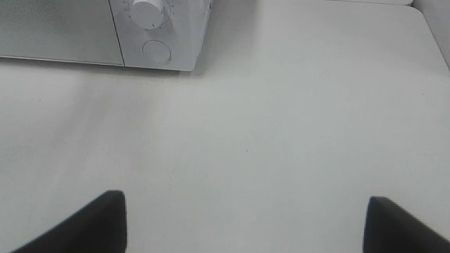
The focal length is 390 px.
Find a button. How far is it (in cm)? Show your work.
Pixel: (155, 50)
Endpoints: (144, 43), (169, 59)
Span in pixels = sqrt((169 - 144)**2 + (59 - 43)**2) = 30 px
Actual span ~ 3.6 cm
Distance = focal length * actual span / span in pixels = 390 * 3.6 / 30 = 46.8 cm
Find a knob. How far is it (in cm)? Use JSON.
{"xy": [148, 11], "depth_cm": 44.0}
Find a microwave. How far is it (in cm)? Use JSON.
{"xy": [63, 17], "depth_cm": 47.0}
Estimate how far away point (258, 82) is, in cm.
52.7
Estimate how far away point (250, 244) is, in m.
0.364
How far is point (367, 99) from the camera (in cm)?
51.2
